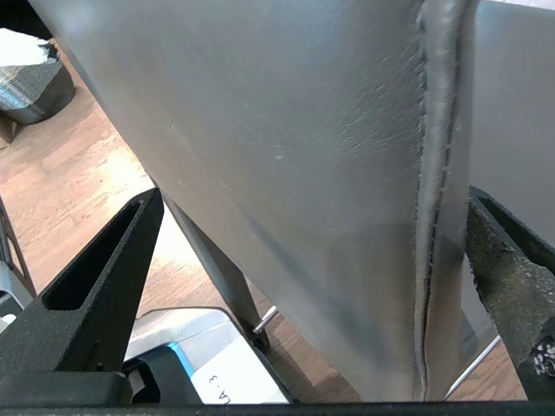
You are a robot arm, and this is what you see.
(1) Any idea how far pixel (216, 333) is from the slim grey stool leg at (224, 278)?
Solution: roughly 0.098 m
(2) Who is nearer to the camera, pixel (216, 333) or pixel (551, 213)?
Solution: pixel (551, 213)
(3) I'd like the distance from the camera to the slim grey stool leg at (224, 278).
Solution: roughly 0.569 m
